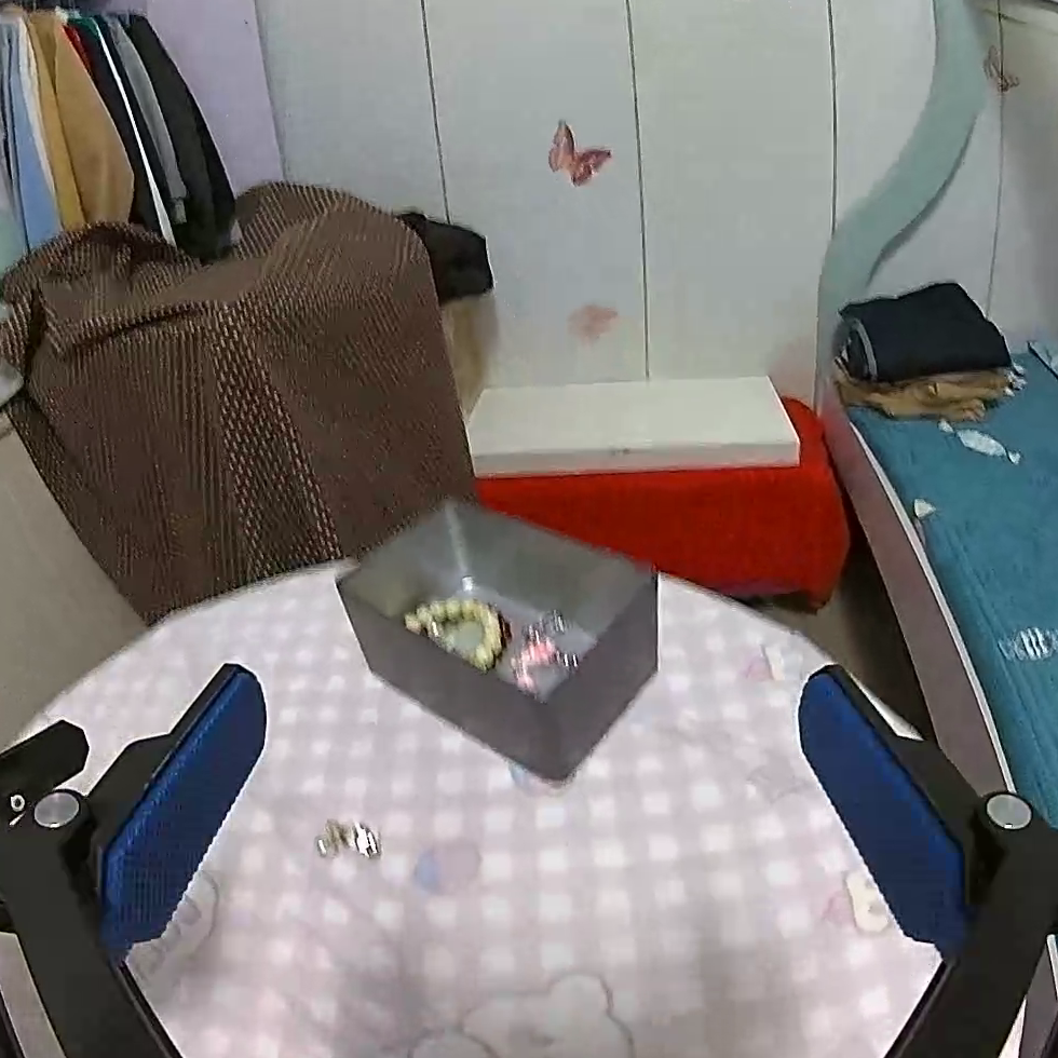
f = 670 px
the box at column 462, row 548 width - 11 centimeters.
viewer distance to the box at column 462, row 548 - 41 centimeters.
